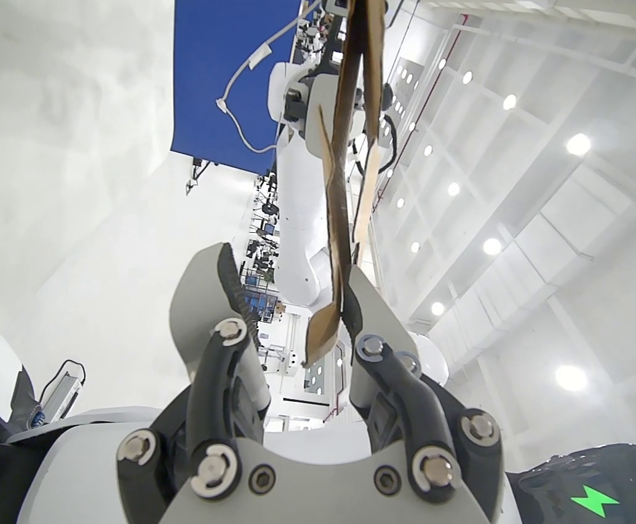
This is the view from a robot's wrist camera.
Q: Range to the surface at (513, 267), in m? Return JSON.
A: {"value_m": 5.004}
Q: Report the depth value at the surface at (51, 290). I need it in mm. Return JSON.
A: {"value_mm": 1361}
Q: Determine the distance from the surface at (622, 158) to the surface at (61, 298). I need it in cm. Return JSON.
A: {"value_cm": 596.3}
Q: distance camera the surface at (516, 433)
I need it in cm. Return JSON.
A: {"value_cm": 434.9}
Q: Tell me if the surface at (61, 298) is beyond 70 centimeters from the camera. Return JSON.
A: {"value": true}
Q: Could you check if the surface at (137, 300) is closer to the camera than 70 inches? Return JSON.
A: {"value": false}
